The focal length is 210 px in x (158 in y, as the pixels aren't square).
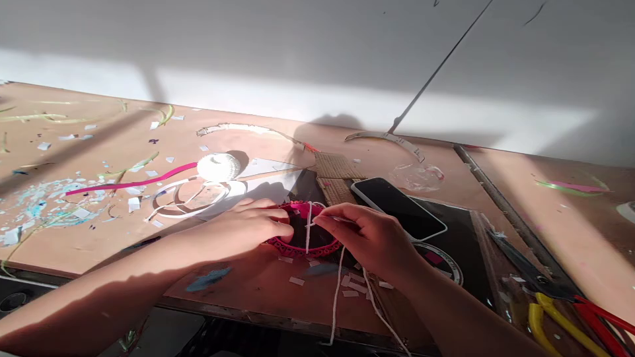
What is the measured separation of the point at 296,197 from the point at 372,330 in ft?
0.791

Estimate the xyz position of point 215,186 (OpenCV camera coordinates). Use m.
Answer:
(-0.176, 0.016, 0.341)

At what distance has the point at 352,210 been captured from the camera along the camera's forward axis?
0.212m

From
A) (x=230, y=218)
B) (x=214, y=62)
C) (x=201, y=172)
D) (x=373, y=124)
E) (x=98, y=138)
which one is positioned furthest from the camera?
(x=373, y=124)

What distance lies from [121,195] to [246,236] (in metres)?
0.264

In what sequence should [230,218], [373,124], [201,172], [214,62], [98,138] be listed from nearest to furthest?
[230,218]
[201,172]
[98,138]
[214,62]
[373,124]

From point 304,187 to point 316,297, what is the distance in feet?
0.739

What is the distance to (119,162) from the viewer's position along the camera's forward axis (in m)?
0.328

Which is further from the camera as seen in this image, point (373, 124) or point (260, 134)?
point (373, 124)

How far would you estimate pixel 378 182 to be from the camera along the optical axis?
0.430 m

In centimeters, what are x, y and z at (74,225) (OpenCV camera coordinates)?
(-34.1, 8.6, 21.5)

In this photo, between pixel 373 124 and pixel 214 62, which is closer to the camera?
pixel 214 62

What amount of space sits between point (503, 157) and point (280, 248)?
0.674m

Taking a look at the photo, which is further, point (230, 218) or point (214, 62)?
point (214, 62)

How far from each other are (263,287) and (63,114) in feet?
2.270

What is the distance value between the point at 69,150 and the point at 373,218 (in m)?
0.566

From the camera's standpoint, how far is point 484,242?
0.388 metres

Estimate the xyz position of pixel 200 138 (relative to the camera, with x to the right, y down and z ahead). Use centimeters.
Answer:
(-26.3, -12.2, 44.5)

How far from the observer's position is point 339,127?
2.091 feet

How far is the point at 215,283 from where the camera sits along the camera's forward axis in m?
0.215

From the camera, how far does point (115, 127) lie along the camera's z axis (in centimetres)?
40.8

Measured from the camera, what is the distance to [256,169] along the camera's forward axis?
15.66 inches

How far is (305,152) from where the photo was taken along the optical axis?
0.491 meters
